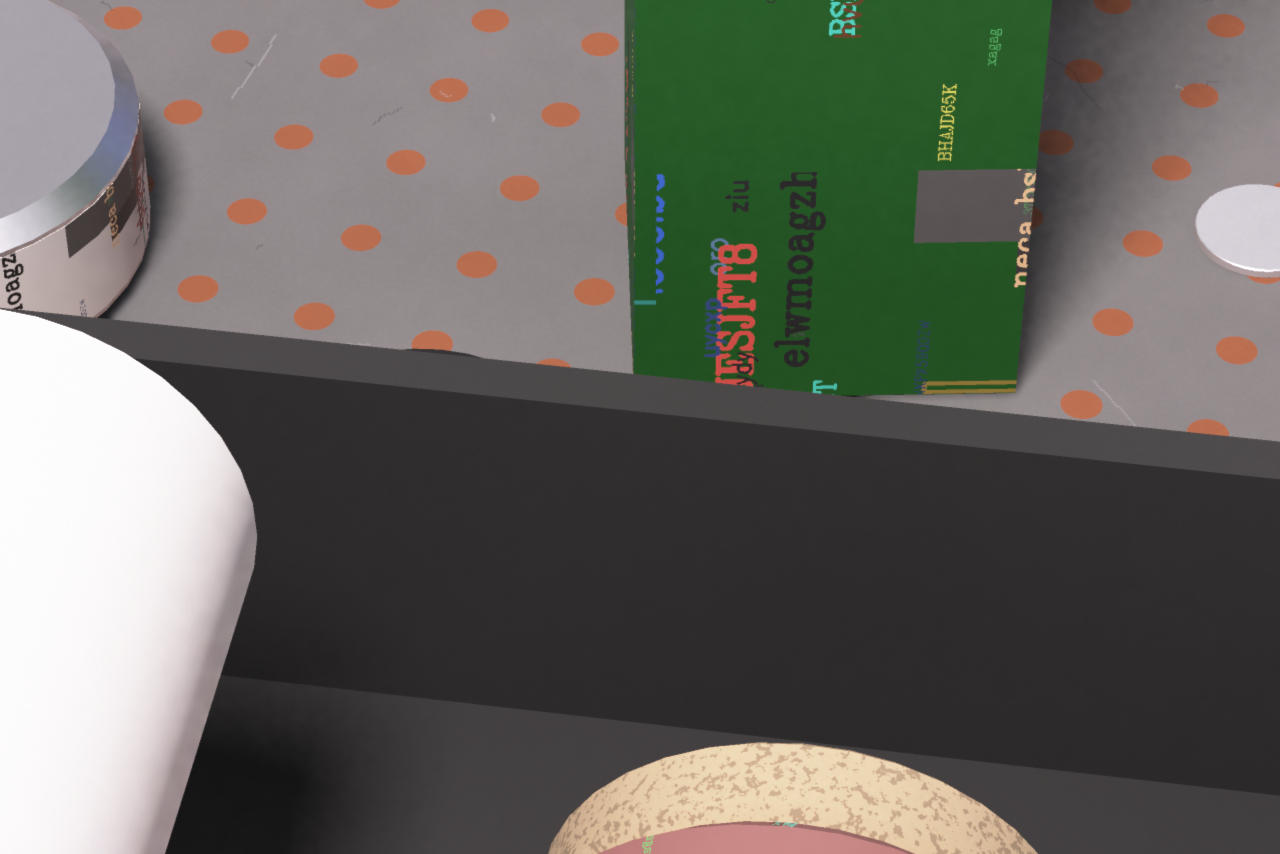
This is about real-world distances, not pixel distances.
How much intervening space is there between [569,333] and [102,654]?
24.0 cm

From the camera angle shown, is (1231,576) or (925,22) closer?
(1231,576)

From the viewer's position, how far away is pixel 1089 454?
617mm

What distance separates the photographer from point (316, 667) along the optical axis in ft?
2.216

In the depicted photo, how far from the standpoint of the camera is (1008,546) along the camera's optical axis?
0.631 m

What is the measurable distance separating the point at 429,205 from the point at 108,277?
6.7cm

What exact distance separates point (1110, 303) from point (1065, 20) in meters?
0.086

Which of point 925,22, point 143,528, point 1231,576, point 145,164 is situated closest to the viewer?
point 143,528

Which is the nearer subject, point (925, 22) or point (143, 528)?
point (143, 528)

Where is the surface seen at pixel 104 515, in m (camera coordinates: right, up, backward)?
(-0.071, -0.012, -0.531)

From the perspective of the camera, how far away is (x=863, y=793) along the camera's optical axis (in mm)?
555

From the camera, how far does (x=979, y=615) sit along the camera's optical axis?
2.110ft

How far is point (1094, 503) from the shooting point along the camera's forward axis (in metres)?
0.622

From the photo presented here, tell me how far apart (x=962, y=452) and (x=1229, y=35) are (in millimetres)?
221

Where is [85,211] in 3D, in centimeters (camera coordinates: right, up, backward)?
(-10.0, 3.9, -72.6)

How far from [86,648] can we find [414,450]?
128 mm

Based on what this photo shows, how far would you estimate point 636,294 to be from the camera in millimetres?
715

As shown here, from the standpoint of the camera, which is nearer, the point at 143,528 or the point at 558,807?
the point at 143,528

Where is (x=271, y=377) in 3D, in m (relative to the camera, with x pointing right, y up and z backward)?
(-0.058, 0.008, -0.630)

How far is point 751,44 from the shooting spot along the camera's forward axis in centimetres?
67.7

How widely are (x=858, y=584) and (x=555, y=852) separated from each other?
8.8cm

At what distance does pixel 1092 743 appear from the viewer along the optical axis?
660 millimetres

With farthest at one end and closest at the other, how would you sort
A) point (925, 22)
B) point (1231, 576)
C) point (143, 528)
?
point (925, 22)
point (1231, 576)
point (143, 528)
